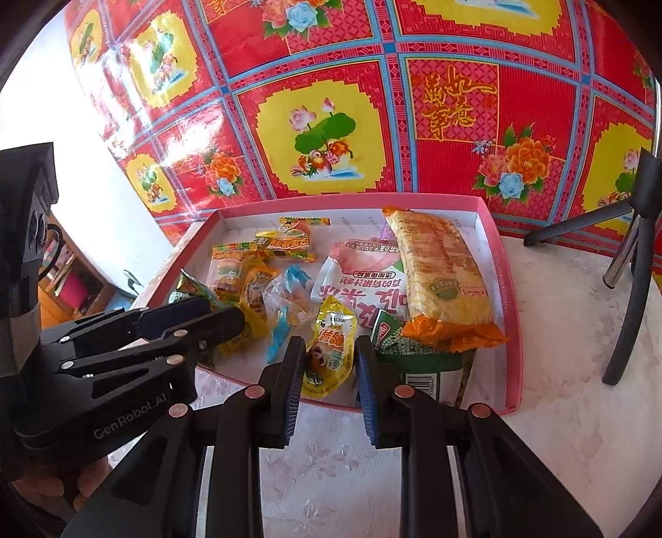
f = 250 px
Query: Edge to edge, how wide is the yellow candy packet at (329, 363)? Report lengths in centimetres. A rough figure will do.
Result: 2 centimetres
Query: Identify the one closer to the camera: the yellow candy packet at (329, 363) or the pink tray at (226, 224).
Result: the yellow candy packet
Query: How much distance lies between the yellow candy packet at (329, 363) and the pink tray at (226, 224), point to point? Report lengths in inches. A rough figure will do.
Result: 9 inches
